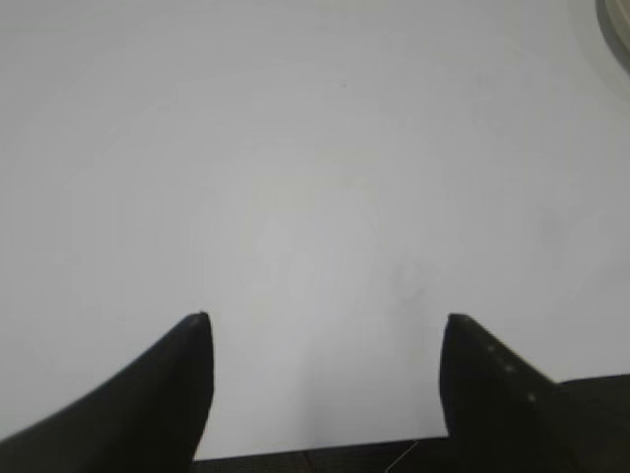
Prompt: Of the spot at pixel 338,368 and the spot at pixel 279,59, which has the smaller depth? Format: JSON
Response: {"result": "spot at pixel 338,368"}

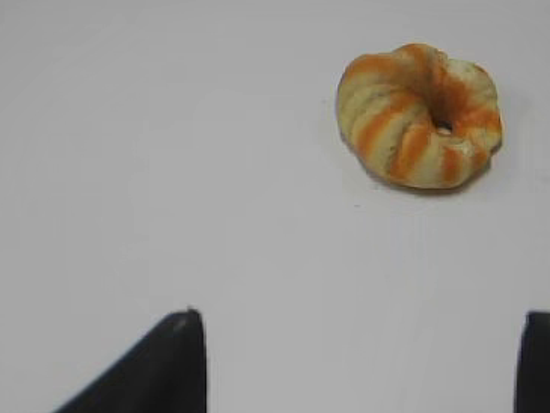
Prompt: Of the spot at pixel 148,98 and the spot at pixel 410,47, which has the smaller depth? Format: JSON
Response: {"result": "spot at pixel 410,47"}

